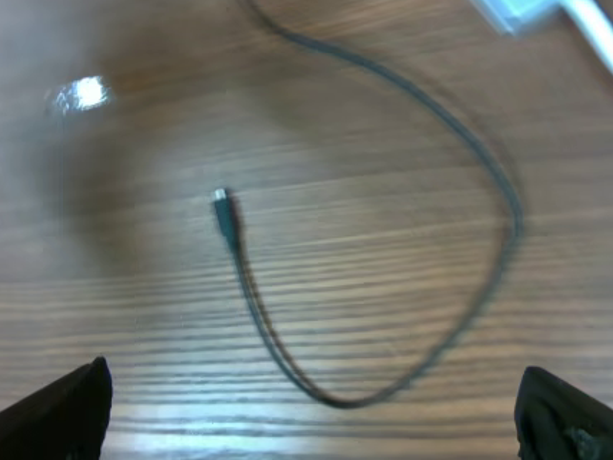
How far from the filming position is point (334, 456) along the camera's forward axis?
0.301m

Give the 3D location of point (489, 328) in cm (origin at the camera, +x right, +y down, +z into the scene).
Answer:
(10.4, 5.6, 26.4)

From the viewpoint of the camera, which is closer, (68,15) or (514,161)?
(514,161)

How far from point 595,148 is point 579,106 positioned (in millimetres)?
23

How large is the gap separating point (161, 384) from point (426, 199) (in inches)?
8.72

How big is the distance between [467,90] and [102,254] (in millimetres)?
262

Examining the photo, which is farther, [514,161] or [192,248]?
[192,248]

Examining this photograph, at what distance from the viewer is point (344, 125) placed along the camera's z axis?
0.891 feet

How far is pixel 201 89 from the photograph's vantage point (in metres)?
0.293

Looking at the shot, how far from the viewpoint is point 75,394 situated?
0.273 feet

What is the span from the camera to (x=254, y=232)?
29.5 centimetres

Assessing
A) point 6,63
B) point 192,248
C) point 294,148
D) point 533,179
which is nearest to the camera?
point 533,179

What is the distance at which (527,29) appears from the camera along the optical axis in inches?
9.39

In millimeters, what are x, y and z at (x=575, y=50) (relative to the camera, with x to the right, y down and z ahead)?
(139, -93, 234)

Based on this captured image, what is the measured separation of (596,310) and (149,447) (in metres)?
0.307

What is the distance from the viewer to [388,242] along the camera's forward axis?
10.75 inches

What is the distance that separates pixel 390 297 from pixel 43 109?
272mm

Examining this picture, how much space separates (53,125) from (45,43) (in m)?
0.056

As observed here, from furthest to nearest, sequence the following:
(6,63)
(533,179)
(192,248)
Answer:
1. (6,63)
2. (192,248)
3. (533,179)

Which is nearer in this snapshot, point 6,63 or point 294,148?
point 294,148

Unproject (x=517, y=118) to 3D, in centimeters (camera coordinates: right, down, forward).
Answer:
(11.4, -6.0, 24.6)

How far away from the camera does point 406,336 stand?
10.94 inches

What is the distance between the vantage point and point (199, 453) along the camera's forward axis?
328 millimetres
